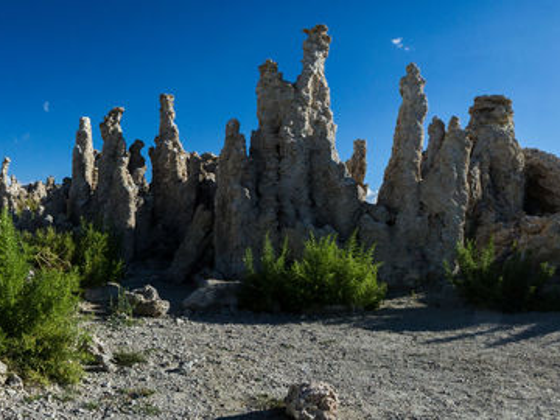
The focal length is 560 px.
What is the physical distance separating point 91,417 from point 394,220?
10973mm

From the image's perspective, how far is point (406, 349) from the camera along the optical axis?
29.7ft

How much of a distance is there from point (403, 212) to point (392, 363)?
7255 millimetres

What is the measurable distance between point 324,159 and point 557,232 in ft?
20.4

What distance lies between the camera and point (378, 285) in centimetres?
1315

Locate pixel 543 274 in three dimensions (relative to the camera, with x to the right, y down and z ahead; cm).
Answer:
(586, 143, 1243)

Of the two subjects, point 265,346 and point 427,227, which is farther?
point 427,227

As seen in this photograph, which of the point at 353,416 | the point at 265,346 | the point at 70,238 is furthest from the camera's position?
the point at 70,238

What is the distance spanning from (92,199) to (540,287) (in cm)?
1403

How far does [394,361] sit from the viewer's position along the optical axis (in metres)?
8.25

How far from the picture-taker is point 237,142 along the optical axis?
50.5 ft

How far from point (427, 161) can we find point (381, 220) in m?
3.72

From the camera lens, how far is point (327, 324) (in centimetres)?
1082

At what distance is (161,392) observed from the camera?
638 cm

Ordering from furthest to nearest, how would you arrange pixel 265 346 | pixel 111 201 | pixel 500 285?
pixel 111 201 → pixel 500 285 → pixel 265 346

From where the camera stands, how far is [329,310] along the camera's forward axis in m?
11.5

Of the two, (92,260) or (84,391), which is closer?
(84,391)

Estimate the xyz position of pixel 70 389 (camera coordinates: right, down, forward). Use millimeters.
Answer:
(-2288, 1967, 6201)

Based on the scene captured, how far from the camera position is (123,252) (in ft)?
56.4

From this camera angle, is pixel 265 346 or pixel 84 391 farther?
pixel 265 346

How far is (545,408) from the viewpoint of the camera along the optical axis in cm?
643

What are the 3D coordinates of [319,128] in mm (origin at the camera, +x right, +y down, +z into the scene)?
(1130, -2316, 15946)

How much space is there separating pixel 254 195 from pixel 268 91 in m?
3.18
